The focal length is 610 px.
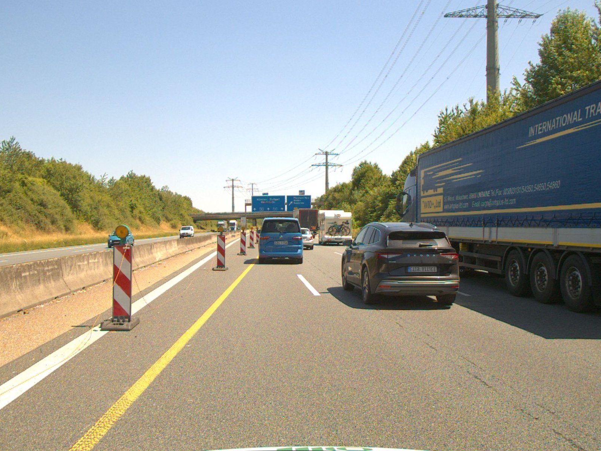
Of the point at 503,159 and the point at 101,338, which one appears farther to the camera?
the point at 503,159

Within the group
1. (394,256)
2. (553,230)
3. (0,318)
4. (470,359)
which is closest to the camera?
(470,359)

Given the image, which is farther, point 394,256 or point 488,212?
point 488,212

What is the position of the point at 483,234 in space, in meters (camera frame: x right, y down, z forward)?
(4.75, 0.23, 15.77)

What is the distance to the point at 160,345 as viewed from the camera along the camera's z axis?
7753 millimetres

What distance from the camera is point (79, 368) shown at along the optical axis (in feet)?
21.4

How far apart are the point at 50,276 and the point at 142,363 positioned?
697 cm

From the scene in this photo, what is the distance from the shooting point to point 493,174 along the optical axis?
50.5 feet

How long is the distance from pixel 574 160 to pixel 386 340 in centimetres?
576

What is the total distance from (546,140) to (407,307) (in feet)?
15.1

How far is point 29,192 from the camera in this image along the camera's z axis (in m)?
75.7

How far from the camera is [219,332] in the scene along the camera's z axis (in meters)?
8.96

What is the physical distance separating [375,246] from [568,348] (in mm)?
4819

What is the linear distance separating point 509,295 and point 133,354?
9734mm

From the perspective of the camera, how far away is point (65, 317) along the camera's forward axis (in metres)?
10.1

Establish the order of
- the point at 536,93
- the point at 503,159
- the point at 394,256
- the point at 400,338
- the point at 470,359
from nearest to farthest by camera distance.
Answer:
the point at 470,359 → the point at 400,338 → the point at 394,256 → the point at 503,159 → the point at 536,93

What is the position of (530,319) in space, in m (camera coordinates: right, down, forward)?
(3.90, 1.52, 10.36)

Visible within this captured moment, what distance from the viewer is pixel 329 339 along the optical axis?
8.41 meters

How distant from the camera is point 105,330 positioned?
344 inches

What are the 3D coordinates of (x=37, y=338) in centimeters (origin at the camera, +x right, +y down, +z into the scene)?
(-360, 147, 827)

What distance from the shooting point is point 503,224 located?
14719 mm

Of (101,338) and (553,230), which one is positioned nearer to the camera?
(101,338)

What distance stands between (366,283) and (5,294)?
6.78 metres
